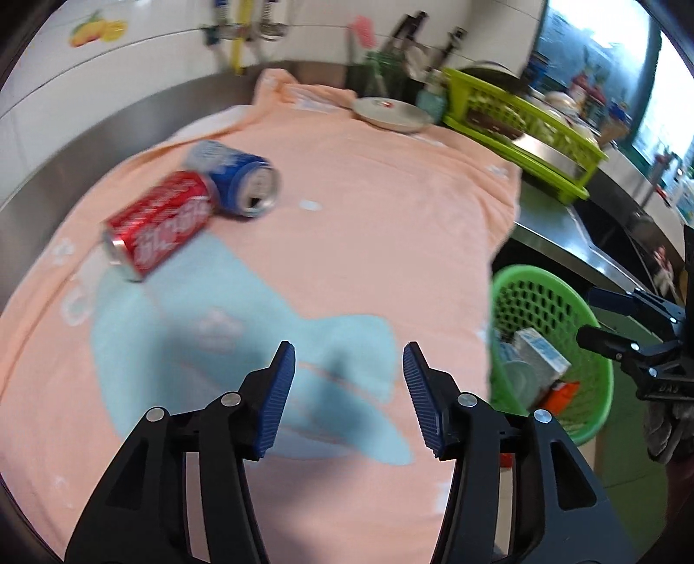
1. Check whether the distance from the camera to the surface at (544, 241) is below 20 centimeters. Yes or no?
No
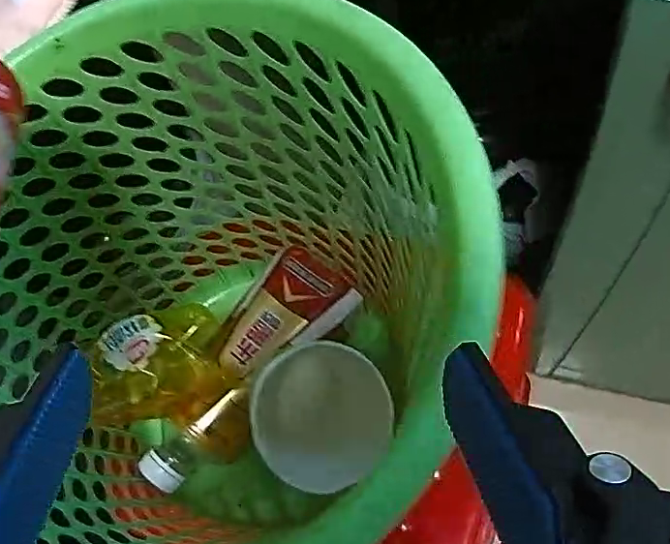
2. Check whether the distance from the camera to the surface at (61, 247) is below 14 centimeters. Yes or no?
No
